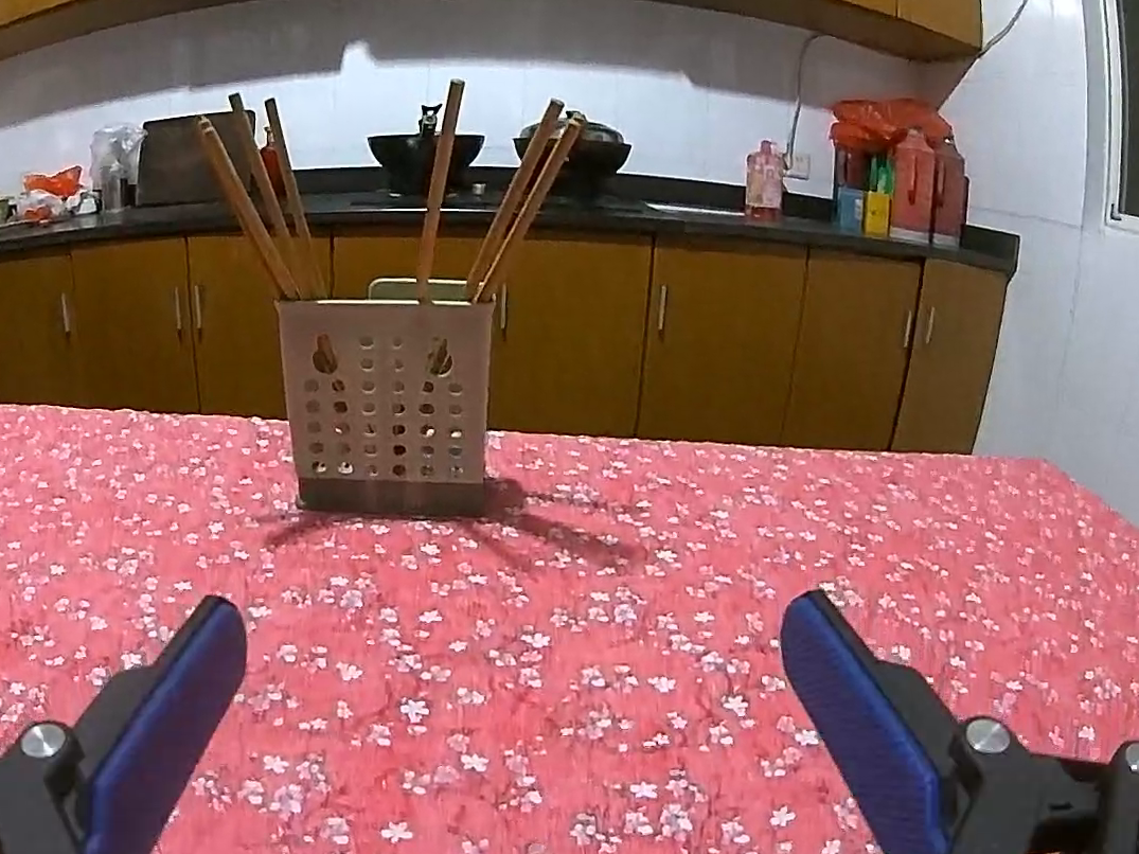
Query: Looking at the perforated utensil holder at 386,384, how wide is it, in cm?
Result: Approx. 12.8 cm.
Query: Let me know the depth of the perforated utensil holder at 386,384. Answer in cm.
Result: Approx. 39.4 cm.
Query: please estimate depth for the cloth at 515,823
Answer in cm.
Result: Approx. 21.2 cm.
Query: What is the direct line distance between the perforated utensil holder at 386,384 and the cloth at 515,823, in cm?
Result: Approx. 26.5 cm.
